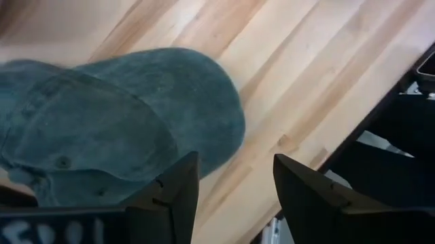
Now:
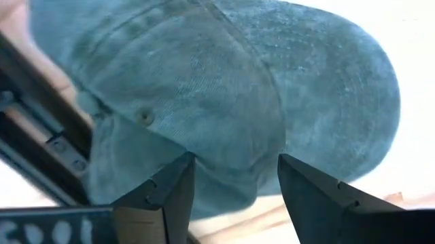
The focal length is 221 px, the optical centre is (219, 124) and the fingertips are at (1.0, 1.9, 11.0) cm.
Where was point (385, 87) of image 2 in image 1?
[218, 78]
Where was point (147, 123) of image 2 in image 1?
[67, 166]
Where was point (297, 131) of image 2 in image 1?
[176, 127]
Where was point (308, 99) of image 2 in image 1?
[172, 105]
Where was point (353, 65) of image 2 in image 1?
[192, 73]
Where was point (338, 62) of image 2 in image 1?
[182, 75]
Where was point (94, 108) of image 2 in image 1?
[30, 178]
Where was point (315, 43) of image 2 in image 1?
[162, 70]
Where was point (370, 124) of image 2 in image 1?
[220, 103]
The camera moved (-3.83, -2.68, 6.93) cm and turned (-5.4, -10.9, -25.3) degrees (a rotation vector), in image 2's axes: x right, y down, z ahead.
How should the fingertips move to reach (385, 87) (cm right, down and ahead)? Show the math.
In image 1: (218, 78)
Lens distortion: small
Without the rotation = (218, 78) rotated by (5.4, 10.9, 25.3) degrees = (285, 69)
Disparity in x = 285 - 385 = -100 px
Pixels from centre = 285 - 219 = 66 px
Depth = (focal length * move right - pixels from centre * move ahead) / disparity = (221 * (-3.83) - 66 * 6.93) / (-100) = (-846.43 - 457.38) / (-100) = -1303.81 / (-100) = 13.0 cm
Right of the camera = (x - centre x) * depth / focal length = (385 - 219) * 13.0 / 221 = 9.8 cm
Down from the camera = (y - centre y) * depth / focal length = (87 - 124) * 13.0 / 221 = -2.2 cm
Offset = (right, down, depth) - fingertips = (9.8, -2.2, 13.0) - (1.0, 1.9, 11.0) = (8.8, -4.1, 2.0) cm
If I closed now, would that point be between the fingertips? no
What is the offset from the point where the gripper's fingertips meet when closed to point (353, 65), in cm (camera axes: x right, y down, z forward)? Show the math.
In image 1: (192, 73)
Lens distortion: small
Without the rotation = (192, 73) rotated by (5.4, 10.9, 25.3) degrees = (263, 53)
Disparity in x = 263 - 353 = -90 px
Pixels from centre = 263 - 219 = 44 px
Depth = (focal length * move right - pixels from centre * move ahead) / disparity = (221 * (-3.83) - 44 * 6.93) / (-90) = (-846.43 - 304.92) / (-90) = -1151.35 / (-90) = 12.8 cm
Right of the camera ≈ 7.9 cm
Down from the camera ≈ -3.5 cm
Offset = (right, down, depth) - fingertips = (7.9, -3.5, 12.8) - (1.0, 1.9, 11.0) = (6.9, -5.4, 1.8) cm
If I closed now, would that point be between the fingertips? no
